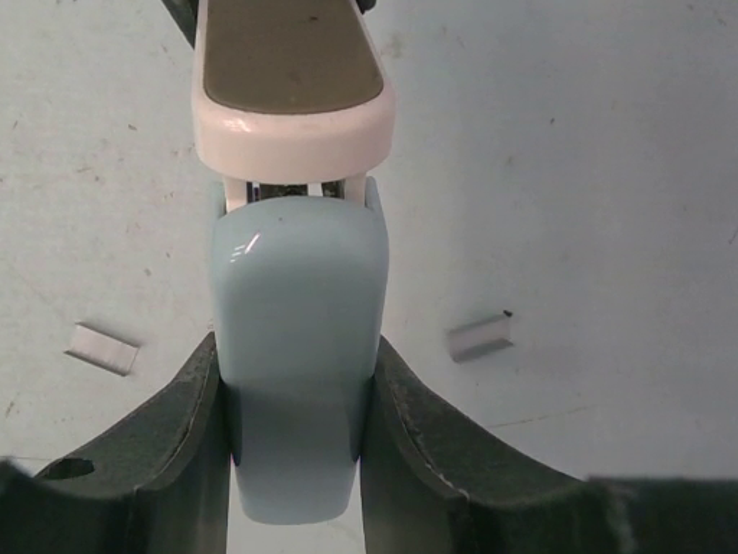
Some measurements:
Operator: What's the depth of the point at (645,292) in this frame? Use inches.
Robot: 11.2 in
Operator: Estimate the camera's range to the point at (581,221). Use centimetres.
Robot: 28.1 cm
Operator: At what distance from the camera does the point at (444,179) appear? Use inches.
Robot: 10.6 in
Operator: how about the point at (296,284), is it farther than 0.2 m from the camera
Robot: No
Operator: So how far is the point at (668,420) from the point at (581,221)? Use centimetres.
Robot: 9.5 cm
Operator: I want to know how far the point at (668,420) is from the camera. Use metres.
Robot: 0.286 m
